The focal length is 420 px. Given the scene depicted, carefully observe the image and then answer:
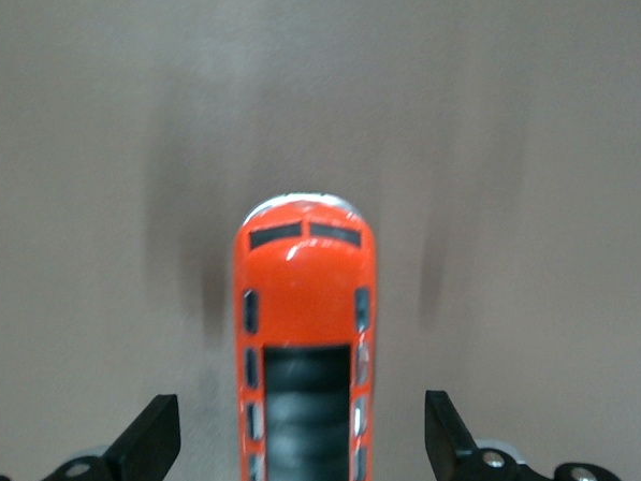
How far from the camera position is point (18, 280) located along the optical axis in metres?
0.167

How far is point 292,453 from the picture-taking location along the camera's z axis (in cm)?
12.9

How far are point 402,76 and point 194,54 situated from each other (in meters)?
0.081

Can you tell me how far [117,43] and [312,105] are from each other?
77 millimetres

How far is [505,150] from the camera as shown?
6.84 inches

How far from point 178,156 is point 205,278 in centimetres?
5.0

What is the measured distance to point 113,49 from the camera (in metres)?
0.158

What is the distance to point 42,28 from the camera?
15.5cm

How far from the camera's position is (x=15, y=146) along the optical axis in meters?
0.160

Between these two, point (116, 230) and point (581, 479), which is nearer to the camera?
point (581, 479)

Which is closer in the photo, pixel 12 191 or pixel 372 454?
pixel 12 191

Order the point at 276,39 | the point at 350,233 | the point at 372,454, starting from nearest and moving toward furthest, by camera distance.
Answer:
the point at 350,233 → the point at 276,39 → the point at 372,454

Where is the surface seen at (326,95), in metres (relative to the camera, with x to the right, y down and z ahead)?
(0.003, -0.058, 0.166)

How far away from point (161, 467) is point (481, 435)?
141 millimetres

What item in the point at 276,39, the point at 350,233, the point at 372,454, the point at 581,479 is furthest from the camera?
the point at 372,454

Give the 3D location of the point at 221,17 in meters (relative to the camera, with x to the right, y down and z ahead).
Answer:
(-0.038, -0.085, 0.159)

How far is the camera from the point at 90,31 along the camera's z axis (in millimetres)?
156

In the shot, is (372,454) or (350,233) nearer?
(350,233)

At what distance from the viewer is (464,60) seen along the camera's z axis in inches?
6.59

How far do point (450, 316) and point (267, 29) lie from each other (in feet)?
0.460

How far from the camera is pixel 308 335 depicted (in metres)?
0.124

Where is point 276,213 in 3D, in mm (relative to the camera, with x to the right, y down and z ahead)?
(-14, -9, 135)
